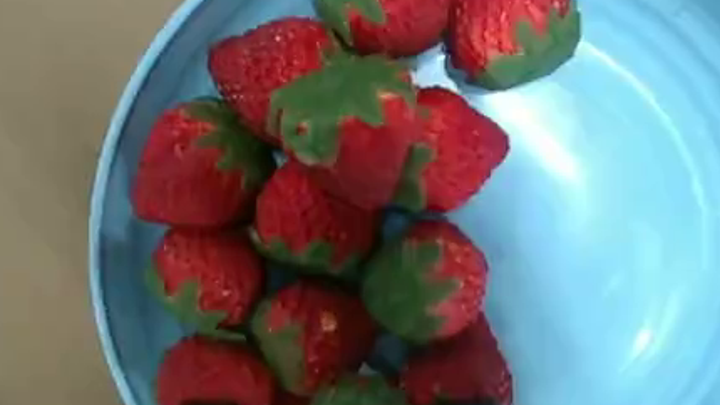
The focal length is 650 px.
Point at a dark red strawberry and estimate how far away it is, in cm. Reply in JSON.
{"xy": [457, 148], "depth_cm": 15.3}
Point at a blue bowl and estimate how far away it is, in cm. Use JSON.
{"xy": [670, 225], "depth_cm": 18.3}
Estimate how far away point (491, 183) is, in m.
0.182
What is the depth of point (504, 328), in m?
0.192
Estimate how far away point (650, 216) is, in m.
0.183
